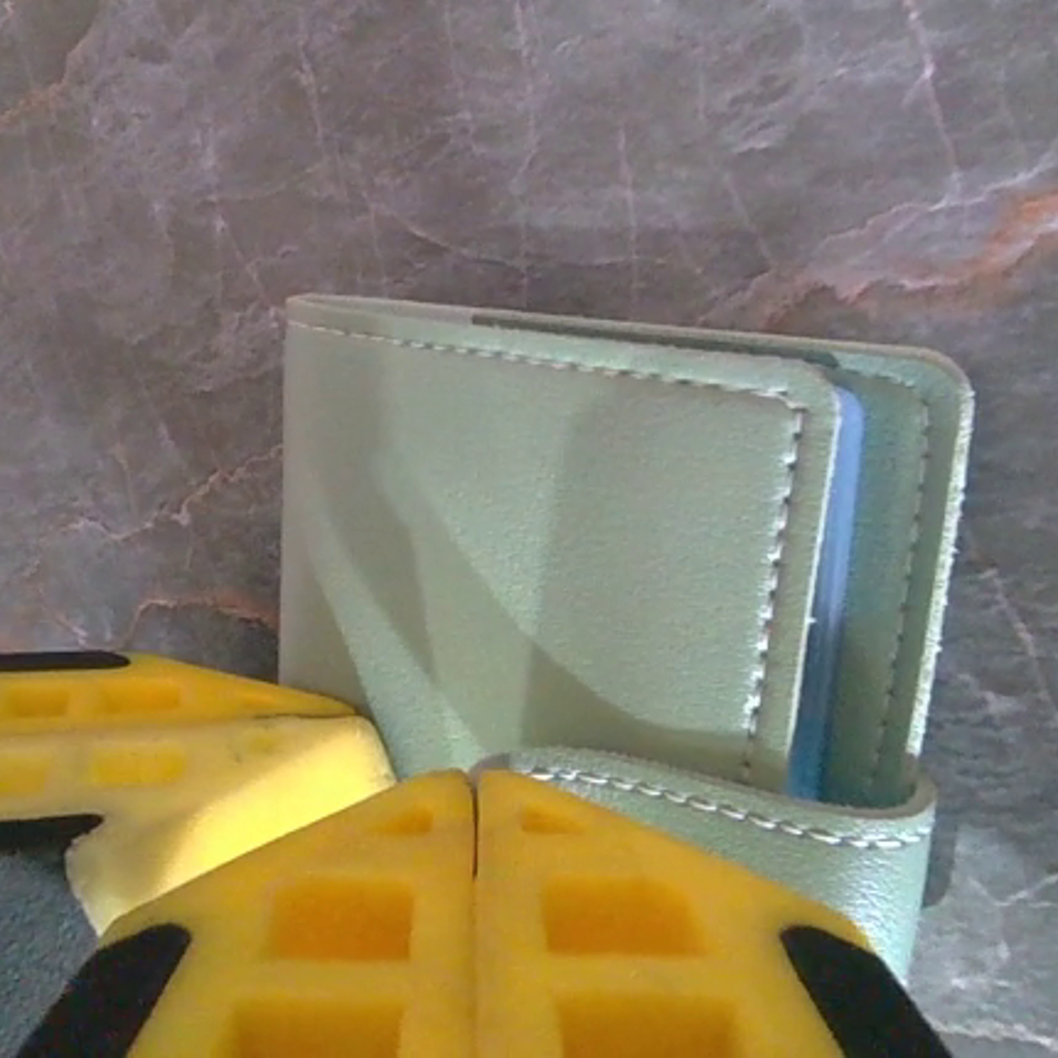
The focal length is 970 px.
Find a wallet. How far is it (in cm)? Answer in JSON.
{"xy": [623, 564], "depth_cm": 9.5}
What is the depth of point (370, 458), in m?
0.113
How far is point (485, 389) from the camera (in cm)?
10.2
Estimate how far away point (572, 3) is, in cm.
11.0
